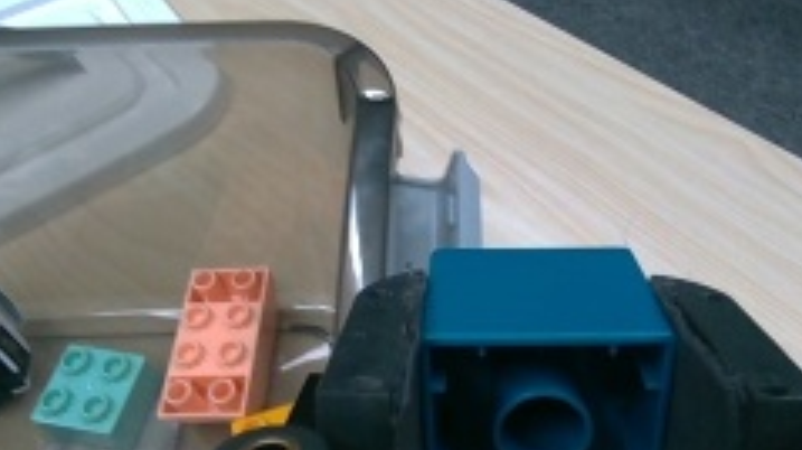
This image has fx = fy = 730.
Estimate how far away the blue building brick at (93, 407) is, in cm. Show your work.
Real size: about 3.4 cm
Edges: (86, 441), (106, 349)
Size in the image = sqrt((106 - 86)^2 + (441 - 349)^2) = 94 px
Depth = focal length * real size / size in the image = 730 * 3.4 / 94 = 26.4 cm
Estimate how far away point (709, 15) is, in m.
1.40
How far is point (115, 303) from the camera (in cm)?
31.3
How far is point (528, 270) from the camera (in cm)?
10.3
